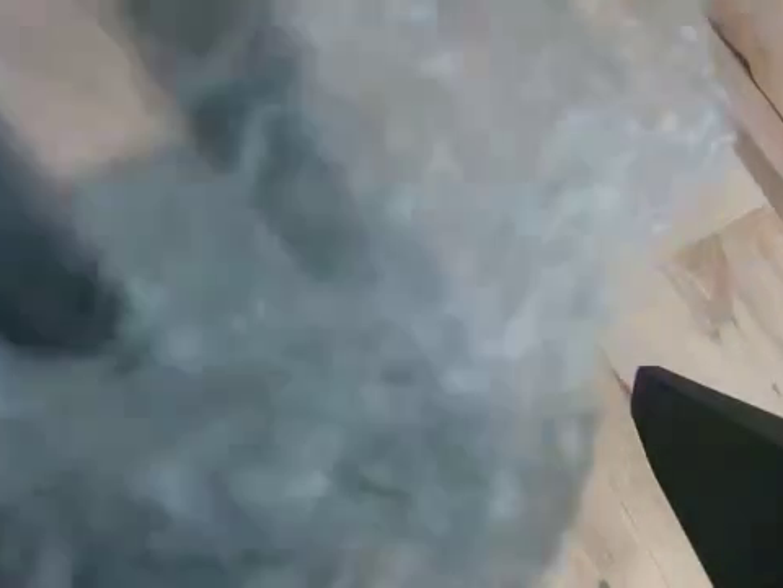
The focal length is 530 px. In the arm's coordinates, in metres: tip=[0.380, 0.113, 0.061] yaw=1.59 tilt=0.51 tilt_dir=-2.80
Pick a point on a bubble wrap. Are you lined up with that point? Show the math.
Bubble wrap: at (354, 358)
Spot straight below the gripper: (476, 377)
Gap right in the picture ≈ -0.038 m
Gap up in the picture ≈ 0.006 m
Picture right, in the arm's axes = (cos(yaw), sin(yaw)) = (cos(1.59), sin(1.59)) = (-0.019, 1.000)
Picture up, in the arm's axes = (-sin(yaw), cos(yaw)) = (-1.000, -0.019)
Move = gap right * picture right + gap up * picture up = -0.038 * (-0.019, 1.000) + 0.006 * (-1.000, -0.019) = (-0.005, -0.038) m
New position = tip + move = (0.380, 0.113) + (-0.005, -0.038) = (0.375, 0.075) m
Length of the move = sqrt((-0.005)^2 + (-0.038)^2) = 0.038 m
Lined up (within 0.02 m)? 0.038 >= 0.02, so no
